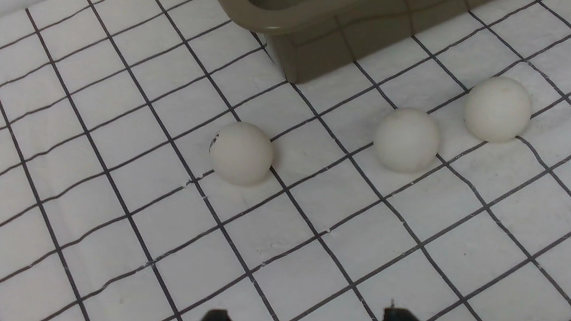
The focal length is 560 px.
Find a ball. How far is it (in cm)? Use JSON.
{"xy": [239, 149], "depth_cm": 33.6}
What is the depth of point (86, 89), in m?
0.41
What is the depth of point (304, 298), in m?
0.32
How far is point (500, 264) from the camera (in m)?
0.32
